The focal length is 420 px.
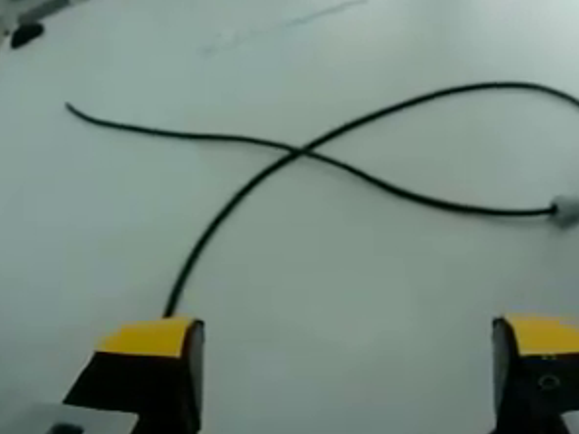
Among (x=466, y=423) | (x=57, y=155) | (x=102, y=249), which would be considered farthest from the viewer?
(x=57, y=155)

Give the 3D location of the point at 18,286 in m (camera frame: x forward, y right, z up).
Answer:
(0.336, -0.262, -0.079)

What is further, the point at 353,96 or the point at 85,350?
the point at 353,96

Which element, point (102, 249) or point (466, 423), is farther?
point (102, 249)

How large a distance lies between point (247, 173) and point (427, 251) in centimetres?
18.1

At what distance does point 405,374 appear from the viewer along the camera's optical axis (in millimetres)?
247

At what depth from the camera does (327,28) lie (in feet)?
1.838

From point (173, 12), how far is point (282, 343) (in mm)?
669

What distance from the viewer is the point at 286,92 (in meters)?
0.464

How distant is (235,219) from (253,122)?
0.134 m

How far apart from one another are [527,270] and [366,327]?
127 mm

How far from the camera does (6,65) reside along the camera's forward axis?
0.714 metres

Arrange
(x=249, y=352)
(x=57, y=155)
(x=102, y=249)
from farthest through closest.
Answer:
(x=57, y=155) → (x=102, y=249) → (x=249, y=352)

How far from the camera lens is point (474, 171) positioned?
0.342 m

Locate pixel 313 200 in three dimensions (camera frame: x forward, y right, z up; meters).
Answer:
(0.354, 0.021, 0.014)

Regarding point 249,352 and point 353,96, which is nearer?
point 249,352

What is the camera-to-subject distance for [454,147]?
36.4 cm

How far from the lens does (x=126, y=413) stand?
7.3 cm

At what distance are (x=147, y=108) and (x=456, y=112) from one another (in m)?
0.369

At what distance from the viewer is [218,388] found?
0.860ft

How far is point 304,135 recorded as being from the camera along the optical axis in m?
0.409

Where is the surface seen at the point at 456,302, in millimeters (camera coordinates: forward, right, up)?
(271, 114, -64)

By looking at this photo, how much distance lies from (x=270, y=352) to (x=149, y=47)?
537 mm
